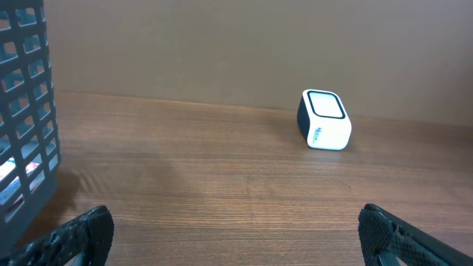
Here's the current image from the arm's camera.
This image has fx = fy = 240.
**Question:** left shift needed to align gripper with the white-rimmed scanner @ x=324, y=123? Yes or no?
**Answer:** no

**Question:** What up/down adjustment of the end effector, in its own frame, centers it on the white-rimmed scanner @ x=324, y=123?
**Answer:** Move 120mm down.

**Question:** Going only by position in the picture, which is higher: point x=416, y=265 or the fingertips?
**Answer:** In the picture, the fingertips appear higher than point x=416, y=265.

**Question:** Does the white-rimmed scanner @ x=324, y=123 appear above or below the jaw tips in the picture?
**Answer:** In the picture, the white-rimmed scanner @ x=324, y=123 is above the jaw tips.

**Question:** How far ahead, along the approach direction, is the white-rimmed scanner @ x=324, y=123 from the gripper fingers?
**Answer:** I'd say 369mm.

